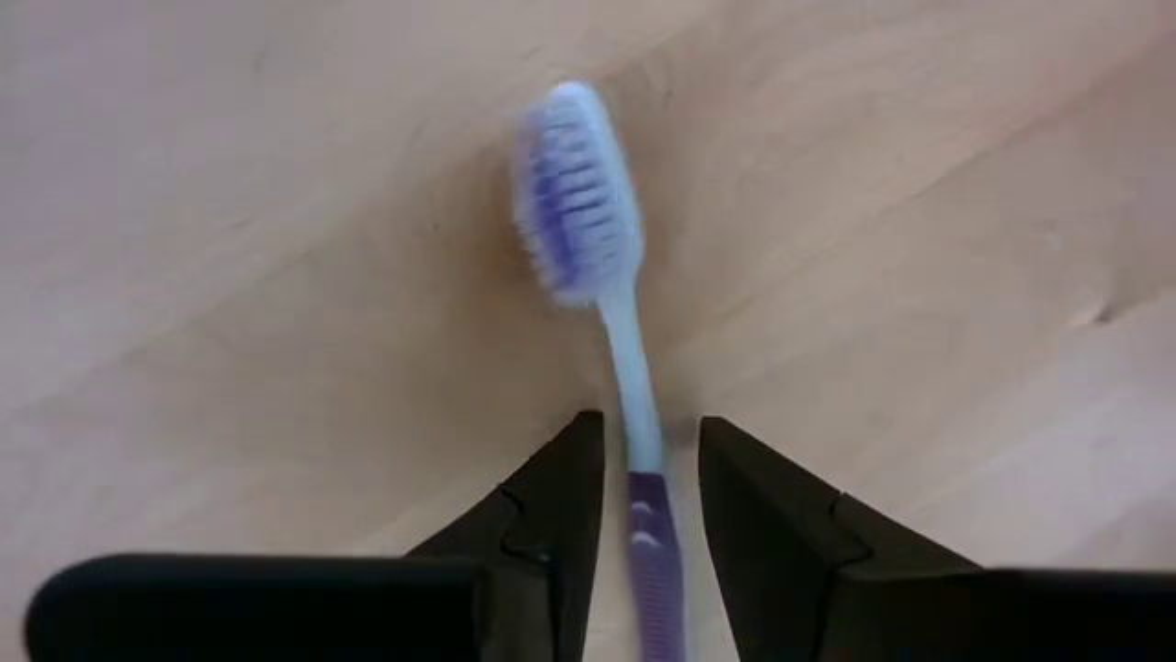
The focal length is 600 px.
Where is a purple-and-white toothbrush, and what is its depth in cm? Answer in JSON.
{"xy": [588, 203], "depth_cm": 8.7}
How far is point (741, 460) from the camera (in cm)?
8.5
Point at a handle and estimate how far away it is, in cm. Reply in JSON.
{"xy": [636, 396], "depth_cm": 10.0}
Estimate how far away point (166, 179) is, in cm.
8.3
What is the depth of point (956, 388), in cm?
11.1
